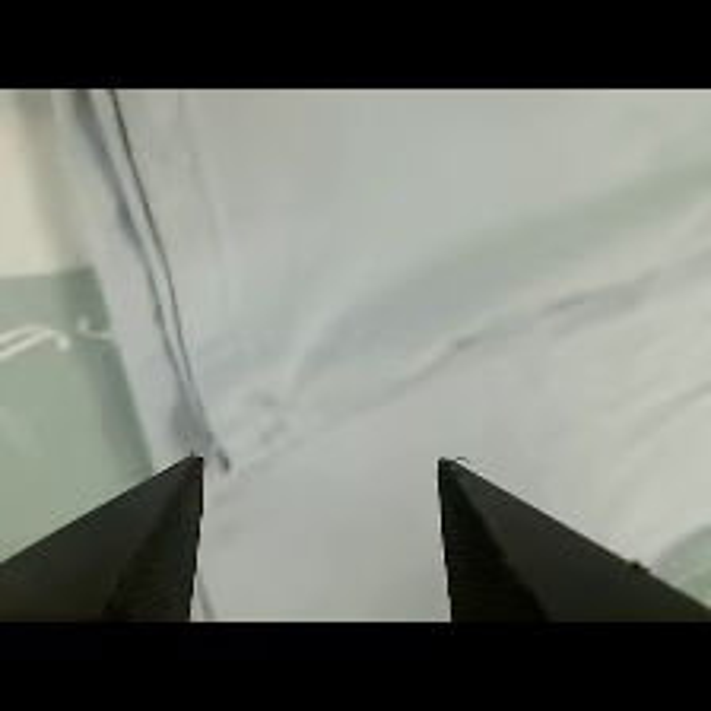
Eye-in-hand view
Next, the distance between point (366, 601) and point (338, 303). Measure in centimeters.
The vector from point (366, 601) to point (338, 303) has a length of 13.6 centimeters.

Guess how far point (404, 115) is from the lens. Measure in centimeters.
The camera sees point (404, 115) at a depth of 21.8 centimeters.

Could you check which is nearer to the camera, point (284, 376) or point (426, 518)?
Between point (426, 518) and point (284, 376), the nearer to the camera turns out to be point (284, 376).

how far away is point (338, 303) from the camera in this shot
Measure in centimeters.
Measured from the camera, point (338, 303) is 23.7 centimeters away.

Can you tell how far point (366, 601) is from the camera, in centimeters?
The camera's distance to point (366, 601) comes out to 30.8 centimeters.

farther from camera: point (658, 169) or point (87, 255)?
When point (658, 169) and point (87, 255) are compared by camera distance, the farther is point (658, 169).

